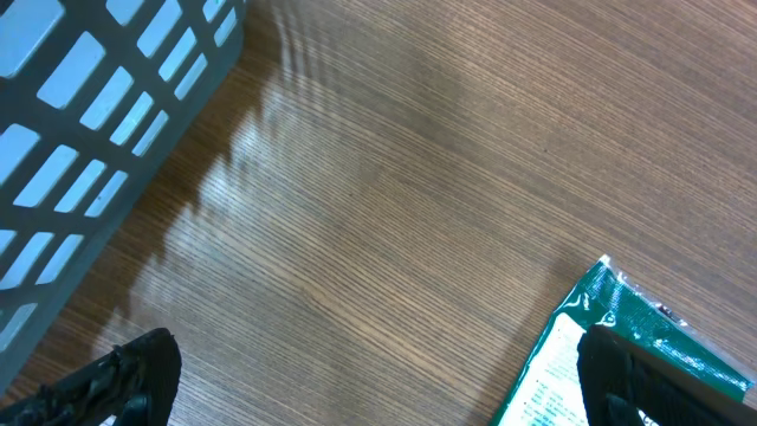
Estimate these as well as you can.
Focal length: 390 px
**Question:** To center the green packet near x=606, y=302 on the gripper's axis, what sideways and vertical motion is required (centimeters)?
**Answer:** 15 cm to the right / 9 cm down

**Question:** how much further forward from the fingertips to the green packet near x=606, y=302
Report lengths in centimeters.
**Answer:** roughly 13 cm

